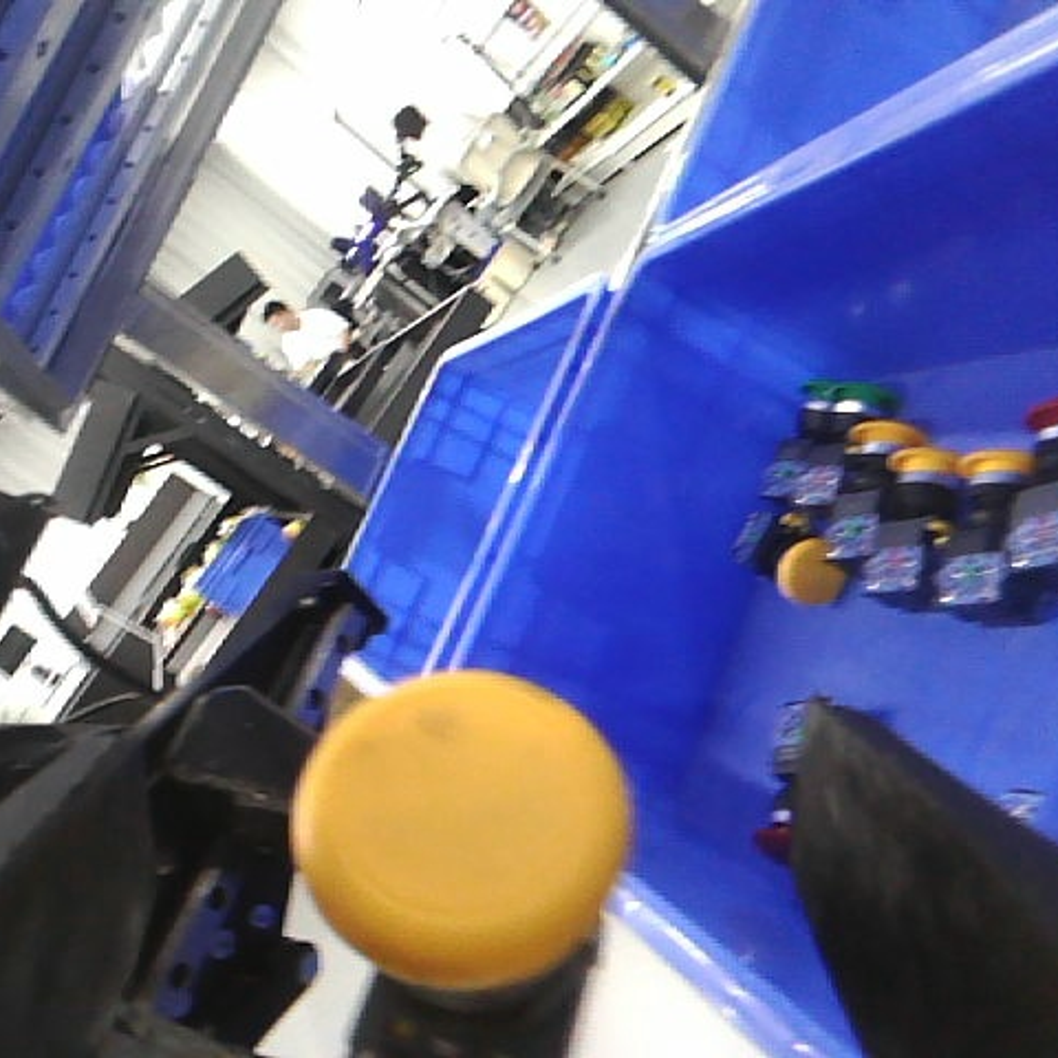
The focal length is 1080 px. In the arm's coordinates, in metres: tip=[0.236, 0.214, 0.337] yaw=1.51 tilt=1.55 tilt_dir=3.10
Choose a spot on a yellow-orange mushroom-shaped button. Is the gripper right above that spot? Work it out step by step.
Yellow-orange mushroom-shaped button: at (463, 816)
Spot straight below the gripper: (499, 817)
Gap right in the picture ≈ -0.003 m
Gap up in the picture ≈ 0.002 m
Picture right, in the arm's axes = (cos(yaw), sin(yaw)) = (cos(1.51), sin(1.51)) = (0.061, 0.998)
Picture up, in the arm's axes = (-sin(yaw), cos(yaw)) = (-0.998, 0.061)
Move = gap right × picture right + gap up × picture up = -0.003 × (0.061, 0.998) + 0.002 × (-0.998, 0.061) = (-0.002, -0.003) m
Target = tip + move = (0.236, 0.214) + (-0.002, -0.003) = (0.234, 0.211) m
Length of the move = √((-0.002)² + (-0.003)²) = 0.004 m
Lined up (within 0.02 m)? 0.004 < 0.02, so yes
